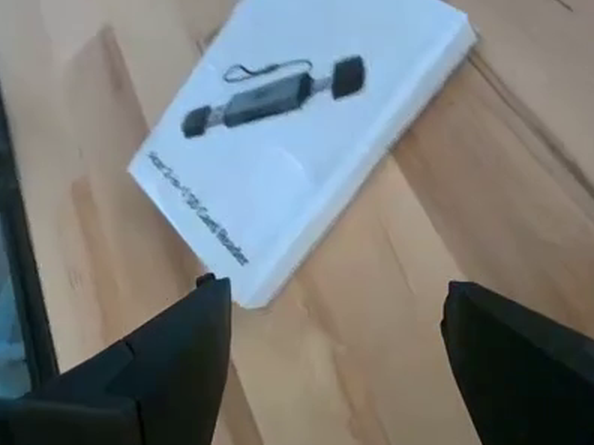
Which one is less deep in the scene, the worktop located at column 560, row 119 or the point at column 311, row 86? Reply in plain English.
Between the worktop located at column 560, row 119 and the point at column 311, row 86, the one closer to the camera is the worktop located at column 560, row 119.
In this image, is the point at column 230, row 222 over 10 inches away from the camera?
nope
Guess how far the point at column 45, row 373 is from the lens. [inches] A rough figure will do. Reply in plain English.
In camera coordinates, the point at column 45, row 373 has a depth of 9 inches.
What's the z-distance of the point at column 297, row 41 from the camera? [inches] A rough figure will do. Reply in plain English.
The camera is separated from the point at column 297, row 41 by 7 inches.
